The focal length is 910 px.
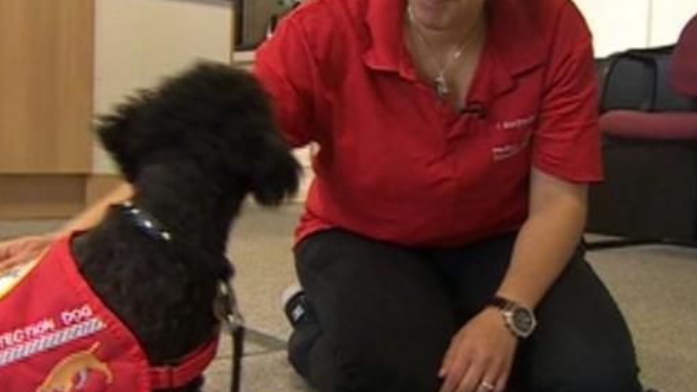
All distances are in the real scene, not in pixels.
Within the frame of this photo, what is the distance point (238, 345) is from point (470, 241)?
55 centimetres

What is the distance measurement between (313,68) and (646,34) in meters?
5.57

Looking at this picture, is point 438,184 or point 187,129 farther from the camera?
point 438,184

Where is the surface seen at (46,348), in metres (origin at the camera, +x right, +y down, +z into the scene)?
(-0.25, 0.12, 0.78)

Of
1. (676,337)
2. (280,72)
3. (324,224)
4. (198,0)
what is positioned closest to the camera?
(280,72)

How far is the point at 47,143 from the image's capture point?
3.69 m

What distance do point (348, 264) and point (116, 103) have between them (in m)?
0.52

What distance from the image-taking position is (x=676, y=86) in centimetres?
325

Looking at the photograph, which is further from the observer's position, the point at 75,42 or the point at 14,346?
the point at 75,42

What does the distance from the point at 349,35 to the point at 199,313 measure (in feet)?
1.82

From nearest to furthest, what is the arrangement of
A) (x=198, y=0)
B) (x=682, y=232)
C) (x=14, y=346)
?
(x=14, y=346) → (x=682, y=232) → (x=198, y=0)

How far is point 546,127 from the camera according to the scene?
4.27 feet

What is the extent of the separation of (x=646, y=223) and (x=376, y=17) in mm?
2502

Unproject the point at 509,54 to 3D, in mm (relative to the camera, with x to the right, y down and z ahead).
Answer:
(232, -203, 1293)

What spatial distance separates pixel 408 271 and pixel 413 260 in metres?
0.05

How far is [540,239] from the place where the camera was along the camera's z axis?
49.8 inches

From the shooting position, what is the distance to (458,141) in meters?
1.27

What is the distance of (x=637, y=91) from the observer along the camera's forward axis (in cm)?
356

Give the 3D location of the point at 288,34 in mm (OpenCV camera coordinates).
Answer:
(-78, -216, 1229)

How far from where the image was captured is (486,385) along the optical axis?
3.89 feet

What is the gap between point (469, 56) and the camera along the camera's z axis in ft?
4.28

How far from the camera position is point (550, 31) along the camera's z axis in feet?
4.34
